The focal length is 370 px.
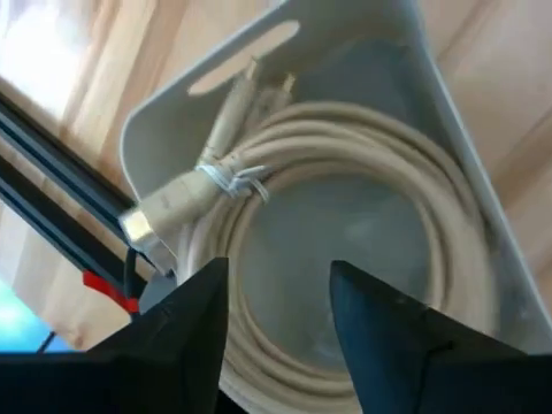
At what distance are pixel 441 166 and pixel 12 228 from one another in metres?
0.389

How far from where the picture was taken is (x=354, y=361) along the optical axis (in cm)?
8.9

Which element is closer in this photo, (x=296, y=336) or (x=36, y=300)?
(x=296, y=336)

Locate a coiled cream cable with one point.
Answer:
(358,197)

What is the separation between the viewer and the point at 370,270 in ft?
0.801

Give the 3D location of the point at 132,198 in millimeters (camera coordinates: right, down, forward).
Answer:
(-119, -7, 301)

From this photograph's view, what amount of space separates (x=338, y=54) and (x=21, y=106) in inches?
10.97

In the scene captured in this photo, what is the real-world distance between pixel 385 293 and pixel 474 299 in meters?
0.132

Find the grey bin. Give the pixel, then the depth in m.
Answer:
(461, 150), 0.198 m

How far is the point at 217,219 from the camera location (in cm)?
18.6

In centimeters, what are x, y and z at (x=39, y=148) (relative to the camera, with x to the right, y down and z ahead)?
(-20.3, -5.0, 30.2)

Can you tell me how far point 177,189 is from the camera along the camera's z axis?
16.9 centimetres

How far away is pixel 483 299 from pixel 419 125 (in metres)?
0.100

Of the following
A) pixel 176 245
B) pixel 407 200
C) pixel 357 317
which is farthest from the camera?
pixel 407 200

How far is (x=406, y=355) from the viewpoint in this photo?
0.218ft

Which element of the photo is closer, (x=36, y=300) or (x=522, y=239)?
(x=522, y=239)

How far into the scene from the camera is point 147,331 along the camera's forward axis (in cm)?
6.3

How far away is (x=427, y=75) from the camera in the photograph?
0.689 ft

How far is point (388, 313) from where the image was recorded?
0.074 meters
